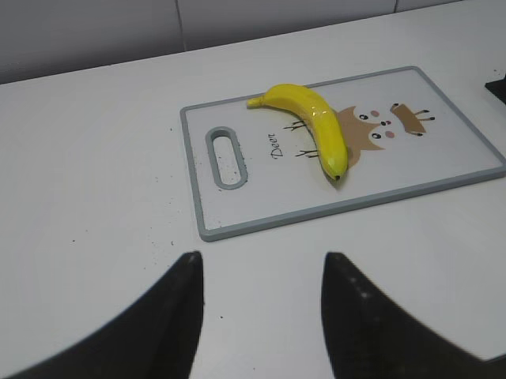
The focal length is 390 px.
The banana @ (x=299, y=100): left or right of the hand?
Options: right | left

right

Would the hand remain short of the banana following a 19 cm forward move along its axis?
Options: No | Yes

Yes

